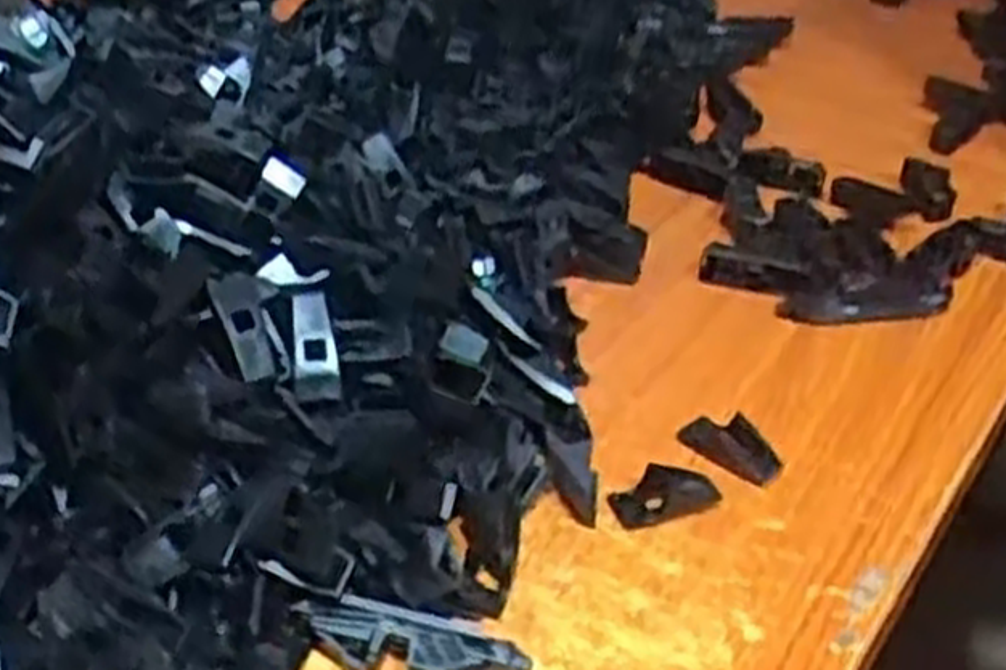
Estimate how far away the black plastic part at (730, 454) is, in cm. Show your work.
Edges: (691, 420), (779, 473)
Actual size ≈ 4.2 cm
Apparent size = √((779 - 691)² + (473 - 420)²) = 103 px
Focal length ≈ 1270 px
Distance from the camera = focal length × actual size / apparent size = 1270 × 4.2 / 103 = 51.8 cm
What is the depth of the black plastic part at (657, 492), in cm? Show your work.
Edges: (609, 507), (709, 478)
Actual size ≈ 4.1 cm
Apparent size = √((709 - 609)² + (507 - 478)²) = 104 px
Distance from the camera = focal length × actual size / apparent size = 1270 × 4.1 / 104 = 50.1 cm
